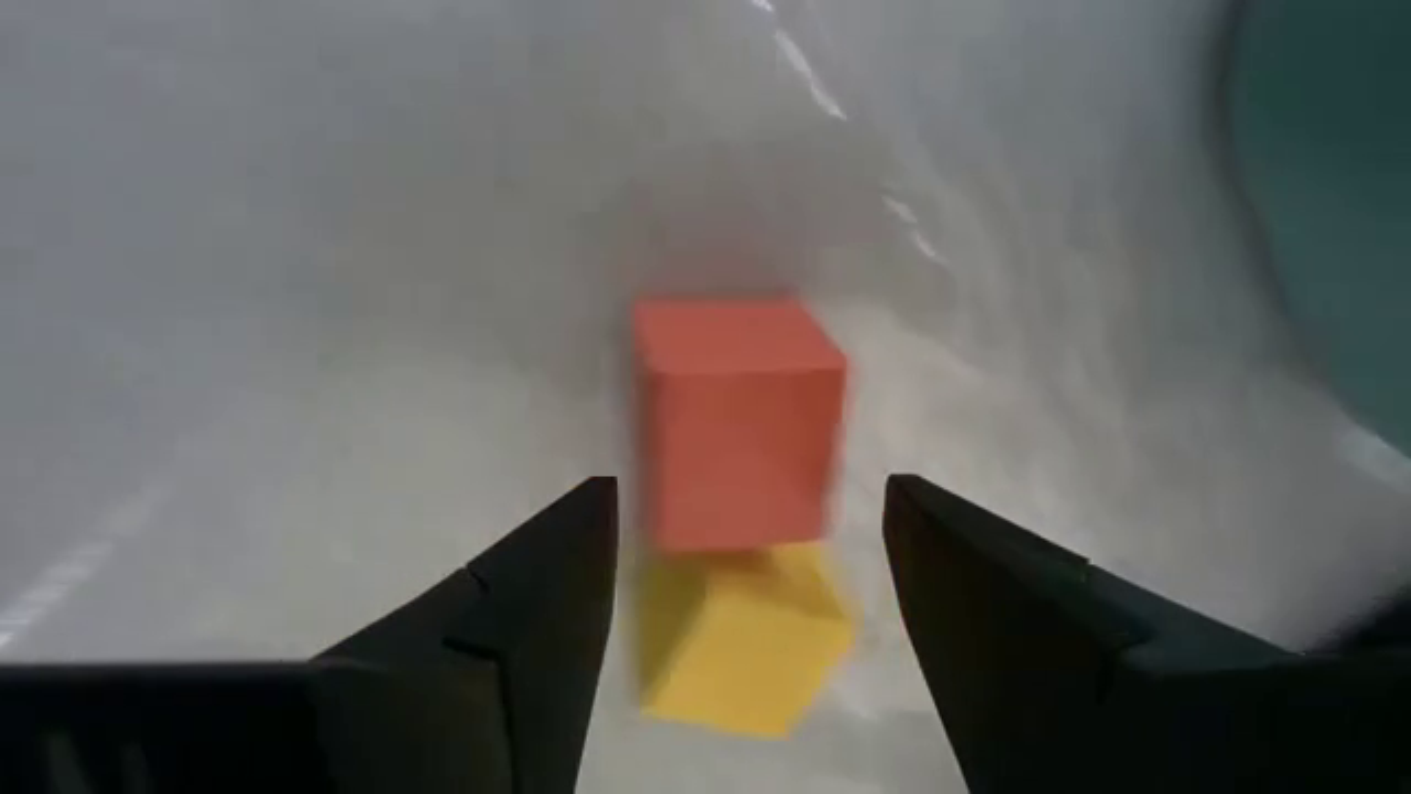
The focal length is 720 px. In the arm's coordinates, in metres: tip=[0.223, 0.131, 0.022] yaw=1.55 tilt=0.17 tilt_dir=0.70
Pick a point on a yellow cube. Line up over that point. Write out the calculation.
Yellow cube: pixel (741, 609)
Spot straight below the gripper: (769, 514)
Offset right in the picture ≈ -0.005 m
Offset up in the picture ≈ -0.013 m
Picture right, in the arm's axes = (cos(yaw), sin(yaw)) = (cos(1.55), sin(1.55)) = (0.021, 1.000)
Picture up, in the arm's axes = (-sin(yaw), cos(yaw)) = (-1.000, 0.021)
Move = offset right × picture right + offset up × picture up = -0.005 × (0.021, 1.000) + (-0.013) × (-1.000, 0.021) = (0.013, -0.005) m
Target = tip + move = (0.223, 0.131) + (0.013, -0.005) = (0.236, 0.126) m
Length of the move = √(0.013² + (-0.005)²) = 0.014 m
Lined up already (within 0.02 m)? 0.014 < 0.02, so yes
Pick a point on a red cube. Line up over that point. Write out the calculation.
Red cube: pixel (741, 365)
Spot straight below the gripper: (769, 514)
Offset right in the picture ≈ -0.005 m
Offset up in the picture ≈ 0.024 m
Picture right, in the arm's axes = (cos(yaw), sin(yaw)) = (cos(1.55), sin(1.55)) = (0.021, 1.000)
Picture up, in the arm's axes = (-sin(yaw), cos(yaw)) = (-1.000, 0.021)
Move = offset right × picture right + offset up × picture up = -0.005 × (0.021, 1.000) + 0.024 × (-1.000, 0.021) = (-0.024, -0.004) m
Target = tip + move = (0.223, 0.131) + (-0.024, -0.004) = (0.199, 0.127) m
Length of the move = √((-0.024)² + (-0.004)²) = 0.024 m
Lined up already (within 0.02 m)? 0.024 ≥ 0.02, so no
